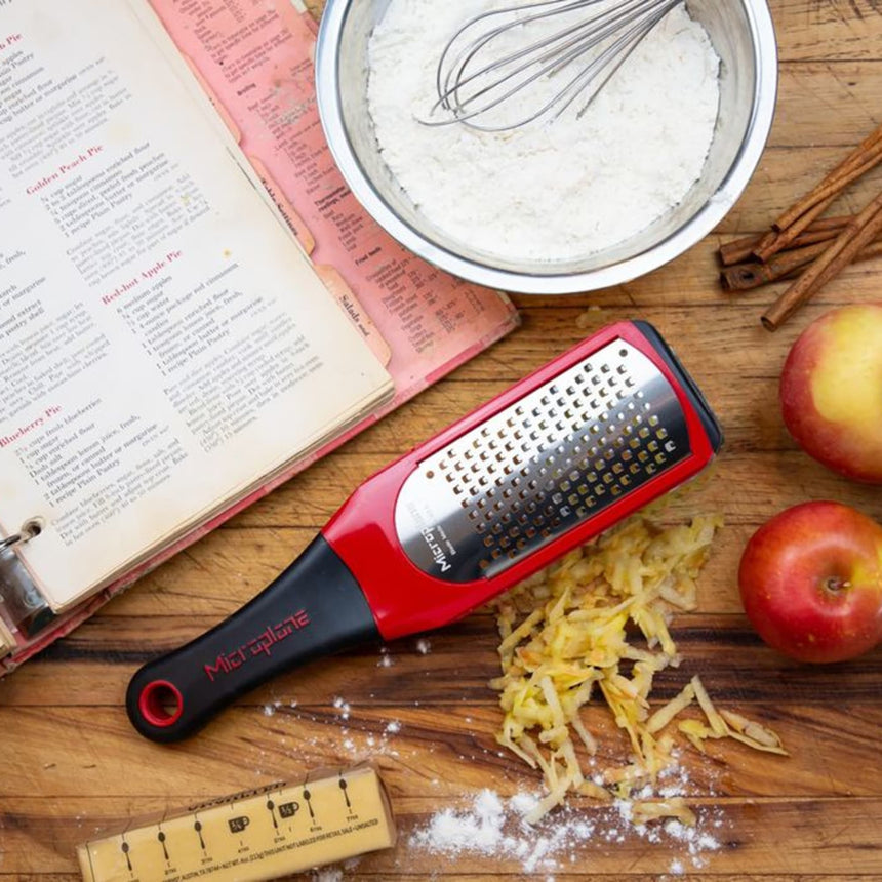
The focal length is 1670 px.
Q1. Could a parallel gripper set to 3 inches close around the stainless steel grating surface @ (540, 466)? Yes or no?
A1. Yes

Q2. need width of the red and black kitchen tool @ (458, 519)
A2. 2.6 inches

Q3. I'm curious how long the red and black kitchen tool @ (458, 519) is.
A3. 10.3 inches

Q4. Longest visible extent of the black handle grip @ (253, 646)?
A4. 4.2 inches

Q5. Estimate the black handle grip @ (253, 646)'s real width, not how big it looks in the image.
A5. 1.1 inches

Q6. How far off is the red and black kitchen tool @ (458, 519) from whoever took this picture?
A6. 26.4 inches

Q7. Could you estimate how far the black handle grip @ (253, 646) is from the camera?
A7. 26.8 inches

